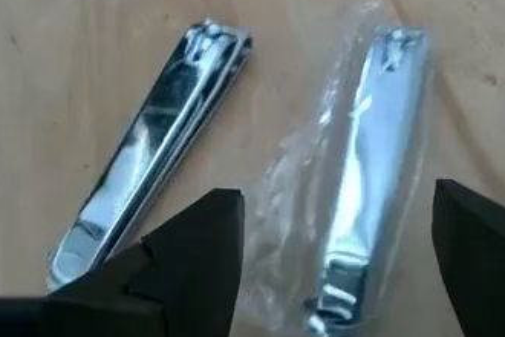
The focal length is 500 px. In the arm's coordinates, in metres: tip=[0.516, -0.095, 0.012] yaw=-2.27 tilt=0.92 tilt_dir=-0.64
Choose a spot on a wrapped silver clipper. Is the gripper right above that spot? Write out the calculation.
Wrapped silver clipper: pixel (363, 183)
Going straight down, the gripper lands at: (336, 206)
Offset right in the picture ≈ 0.008 m
Offset up in the picture ≈ 0.005 m
Picture right, in the arm's axes = (cos(yaw), sin(yaw)) = (cos(-2.27), sin(-2.27)) = (-0.644, -0.765)
Picture up, in the arm's axes = (-sin(yaw), cos(yaw)) = (0.765, -0.644)
Move = offset right × picture right + offset up × picture up = 0.008 × (-0.644, -0.765) + 0.005 × (0.765, -0.644) = (-0.001, -0.009) m
Target = tip + move = (0.516, -0.095) + (-0.001, -0.009) = (0.515, -0.104) m
Distance to move = √((-0.001)² + (-0.009)²) = 0.009 m
Lined up (within 0.02 m)? 0.009 < 0.02, so yes
